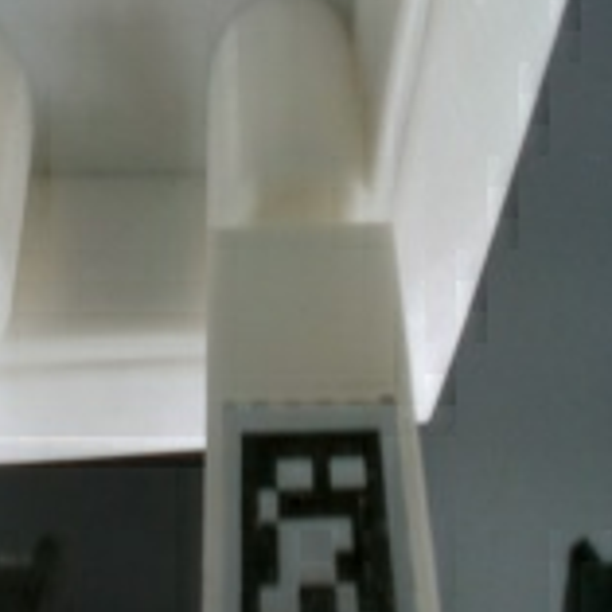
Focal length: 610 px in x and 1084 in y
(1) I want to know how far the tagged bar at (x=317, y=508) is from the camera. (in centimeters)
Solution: It's roughly 8.7 cm from the lens.
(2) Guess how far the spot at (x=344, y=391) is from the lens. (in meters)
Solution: Roughly 0.093 m.
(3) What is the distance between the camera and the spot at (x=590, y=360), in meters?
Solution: Close to 0.202 m.
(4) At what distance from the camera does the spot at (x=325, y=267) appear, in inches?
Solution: Looks like 3.9 in.
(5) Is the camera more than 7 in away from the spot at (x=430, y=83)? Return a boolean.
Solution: False
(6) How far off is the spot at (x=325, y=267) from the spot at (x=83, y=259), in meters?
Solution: Estimated: 0.057 m.
